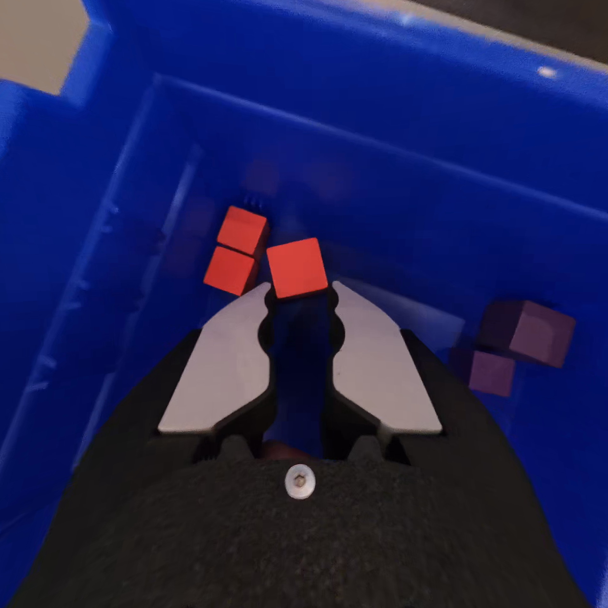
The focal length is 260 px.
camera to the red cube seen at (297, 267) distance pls approximately 0.124 metres
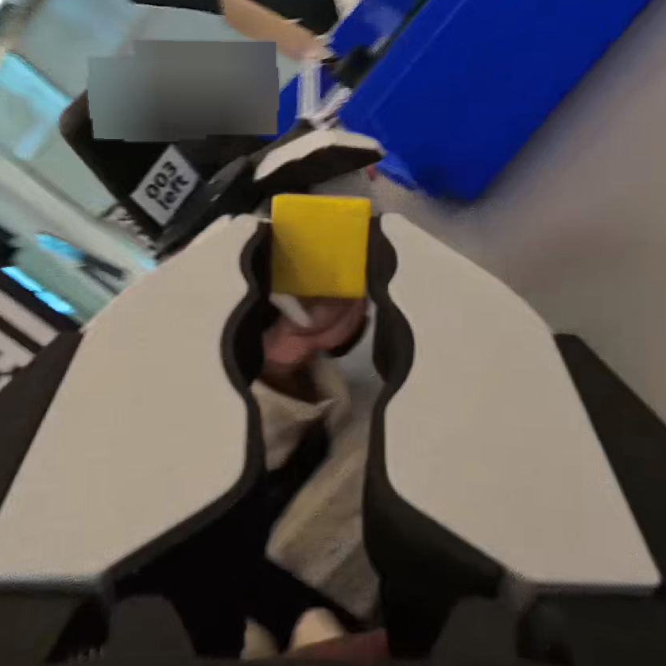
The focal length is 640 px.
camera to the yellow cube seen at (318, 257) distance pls approximately 0.131 metres
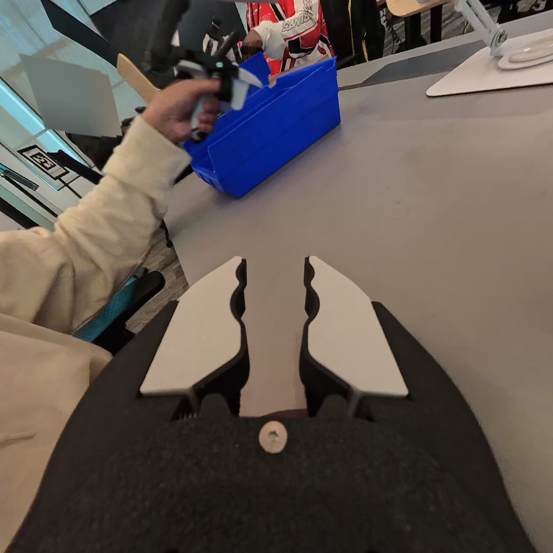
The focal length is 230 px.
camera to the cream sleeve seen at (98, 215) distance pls approximately 0.376 metres
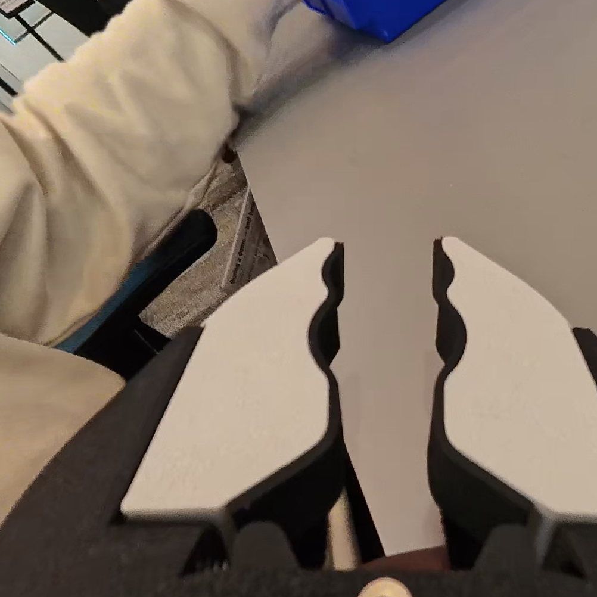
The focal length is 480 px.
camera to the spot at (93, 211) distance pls approximately 0.419 metres
